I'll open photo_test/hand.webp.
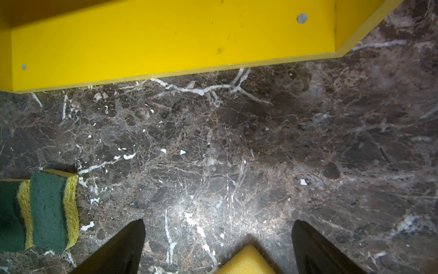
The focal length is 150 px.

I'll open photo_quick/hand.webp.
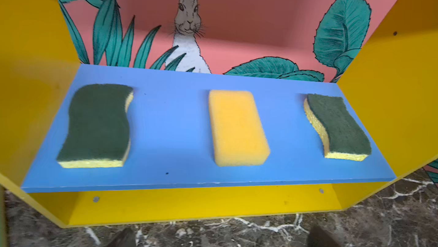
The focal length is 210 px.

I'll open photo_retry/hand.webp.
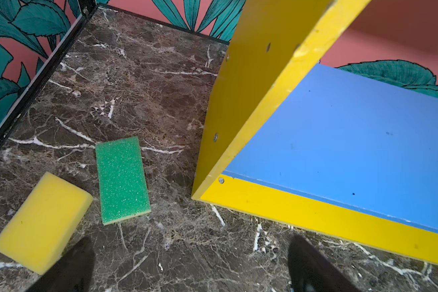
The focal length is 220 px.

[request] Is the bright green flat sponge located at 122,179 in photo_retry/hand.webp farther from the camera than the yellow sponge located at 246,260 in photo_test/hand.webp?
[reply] Yes.
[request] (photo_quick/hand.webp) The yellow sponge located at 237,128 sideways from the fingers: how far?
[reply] Right by 2.8cm.
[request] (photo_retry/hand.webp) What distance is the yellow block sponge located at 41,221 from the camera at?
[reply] 29.1cm.
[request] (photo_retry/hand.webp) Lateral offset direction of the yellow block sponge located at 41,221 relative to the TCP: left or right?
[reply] Left.
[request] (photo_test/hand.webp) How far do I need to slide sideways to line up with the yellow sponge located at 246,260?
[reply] Right by 3.3cm.
